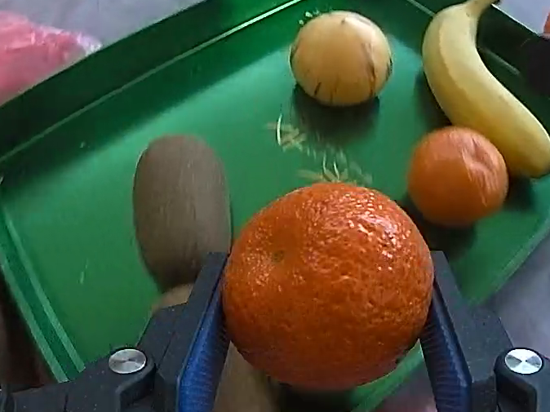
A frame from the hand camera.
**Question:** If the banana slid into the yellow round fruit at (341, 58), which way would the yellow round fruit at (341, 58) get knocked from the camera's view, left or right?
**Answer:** Left

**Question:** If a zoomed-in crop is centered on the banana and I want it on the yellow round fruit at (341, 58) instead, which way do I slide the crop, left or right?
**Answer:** Left

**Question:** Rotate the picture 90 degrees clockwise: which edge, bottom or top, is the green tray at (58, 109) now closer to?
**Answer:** Top

